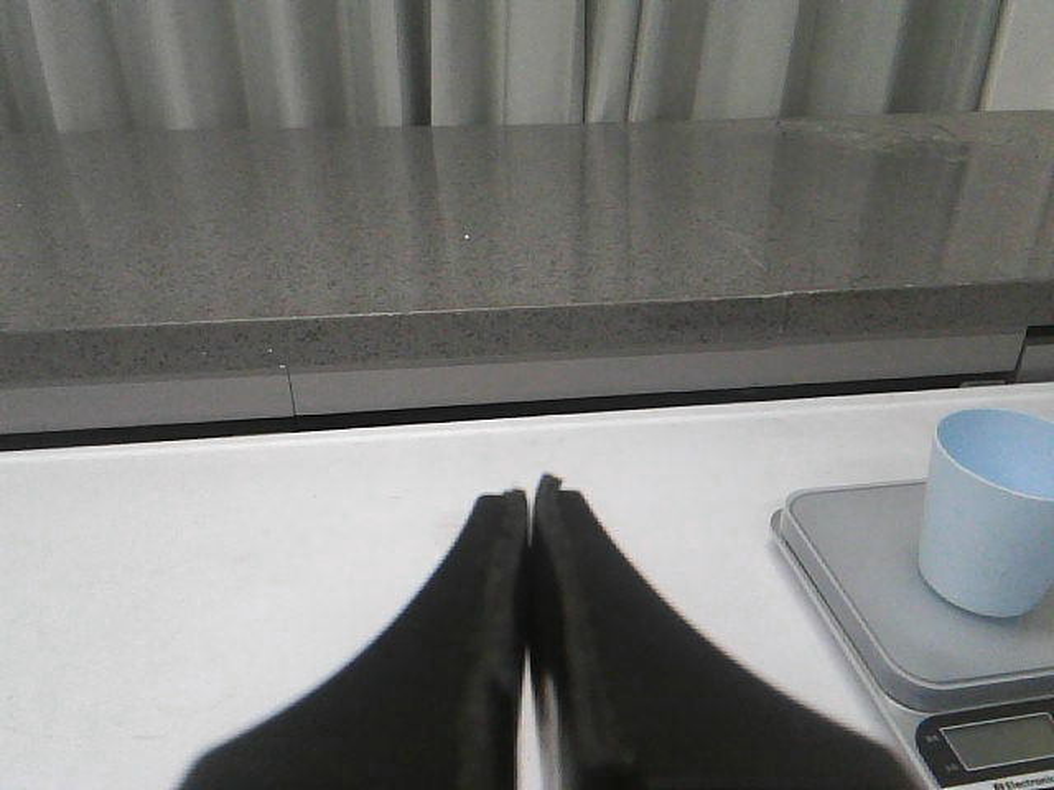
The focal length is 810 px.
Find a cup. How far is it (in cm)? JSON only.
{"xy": [985, 543], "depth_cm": 37.5}
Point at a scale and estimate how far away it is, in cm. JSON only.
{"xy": [960, 682], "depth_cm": 36.9}
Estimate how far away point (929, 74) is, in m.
1.209
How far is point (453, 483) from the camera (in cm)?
55.7
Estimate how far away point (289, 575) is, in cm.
47.8
